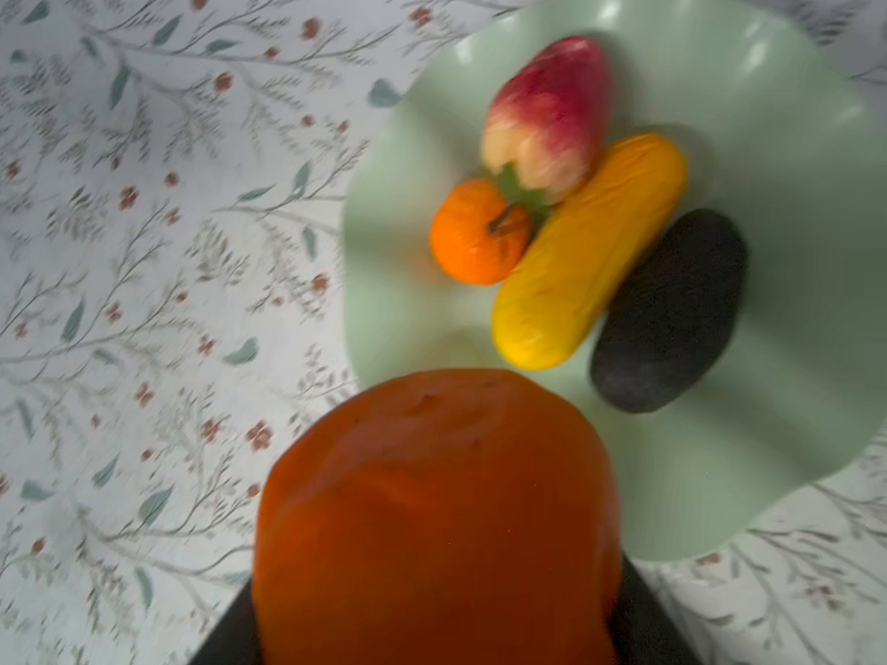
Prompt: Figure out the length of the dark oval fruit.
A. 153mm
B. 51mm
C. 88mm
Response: C

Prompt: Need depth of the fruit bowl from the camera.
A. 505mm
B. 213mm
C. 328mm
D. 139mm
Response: B

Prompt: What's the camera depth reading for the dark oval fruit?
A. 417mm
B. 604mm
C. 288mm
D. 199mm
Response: D

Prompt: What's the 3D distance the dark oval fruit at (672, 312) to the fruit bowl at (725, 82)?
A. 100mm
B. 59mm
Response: A

